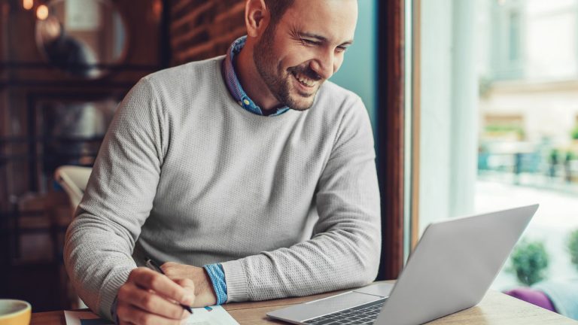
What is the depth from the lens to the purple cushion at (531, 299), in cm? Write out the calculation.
Edge pixels: (504, 291), (557, 311)
Real size parallel to the image plane ≈ 15.6 cm
Size in the image = sqrt((557 - 504)^2 + (311 - 291)^2) = 57 px
Focal length ≈ 600 px
Depth = focal length * real size / size in the image = 600 * 15.6 / 57 = 164.2 cm
